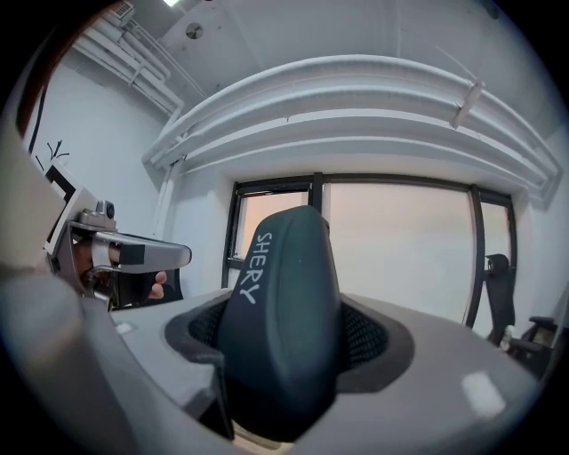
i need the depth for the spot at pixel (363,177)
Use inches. Approximately 42.0 inches.
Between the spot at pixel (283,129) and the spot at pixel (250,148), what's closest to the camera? The nearer one is the spot at pixel (283,129).
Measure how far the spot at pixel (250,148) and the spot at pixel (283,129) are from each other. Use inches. The distance is about 15.0 inches.
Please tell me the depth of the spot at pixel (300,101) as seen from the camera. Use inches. The depth is 26.3 inches.
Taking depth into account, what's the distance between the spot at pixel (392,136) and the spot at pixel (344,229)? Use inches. Around 34.0 inches.
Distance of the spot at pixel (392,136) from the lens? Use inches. That's 29.7 inches.
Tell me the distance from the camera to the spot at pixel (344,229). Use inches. I'd say 43.2 inches.
